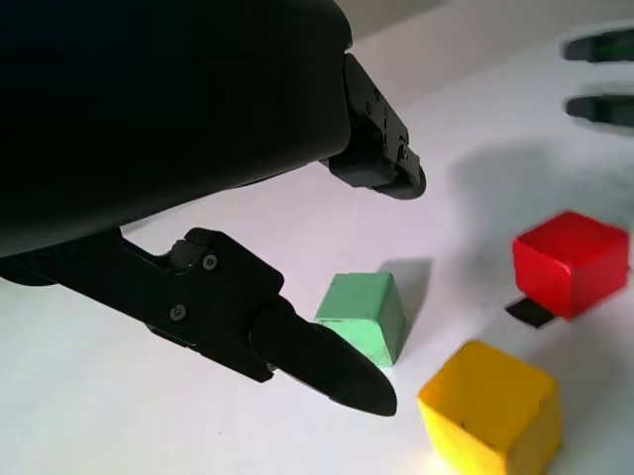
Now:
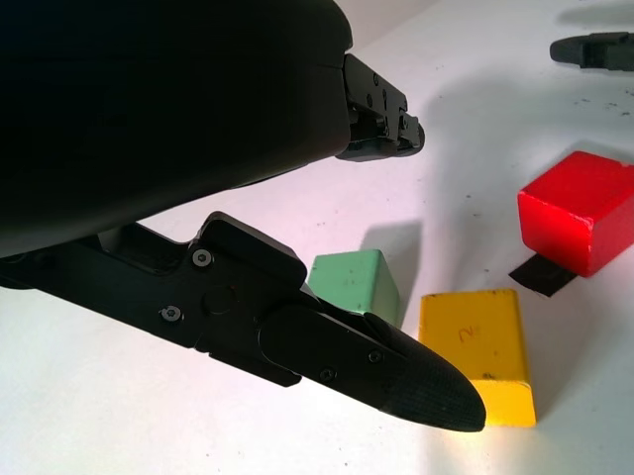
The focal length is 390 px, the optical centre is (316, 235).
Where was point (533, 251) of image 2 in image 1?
[522, 292]
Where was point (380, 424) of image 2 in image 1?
[375, 421]
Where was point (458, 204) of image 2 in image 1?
[466, 248]
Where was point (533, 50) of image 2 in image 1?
[549, 127]
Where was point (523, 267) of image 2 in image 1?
[515, 304]
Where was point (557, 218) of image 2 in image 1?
[544, 263]
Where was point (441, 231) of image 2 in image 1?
[448, 268]
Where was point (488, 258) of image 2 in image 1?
[487, 295]
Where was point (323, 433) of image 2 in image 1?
[324, 424]
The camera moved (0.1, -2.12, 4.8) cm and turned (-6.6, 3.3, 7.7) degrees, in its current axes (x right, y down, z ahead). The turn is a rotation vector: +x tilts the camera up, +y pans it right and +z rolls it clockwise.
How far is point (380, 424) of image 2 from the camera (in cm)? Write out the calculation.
Same point in image 1: (375, 421)
Lens distortion: small
Without the rotation = (375, 421) rotated by (6.6, -3.3, -7.7) degrees = (370, 360)
Shift in y = 360 - 424 = -64 px
Pixels from centre = 360 - 235 = 125 px
Depth = (focal length * move down - pixels from centre * move ahead) / shift = (390 * (-2.12) - 125 * 4.8) / (-64) = (-826.8 - 600) / (-64) = -1426.8 / (-64) = 22.3 cm
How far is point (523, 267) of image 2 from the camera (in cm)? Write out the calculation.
Same point in image 1: (515, 304)
Lens distortion: small
Without the rotation = (515, 304) rotated by (6.6, -3.3, -7.7) degrees = (490, 233)
Shift in y = 233 - 267 = -34 px
Pixels from centre = 233 - 235 = -2 px
Depth = (focal length * move down - pixels from centre * move ahead) / shift = (390 * (-2.12) - (-2) * 4.8) / (-34) = (-826.8 - (-9.6)) / (-34) = -817.2 / (-34) = 24.0 cm
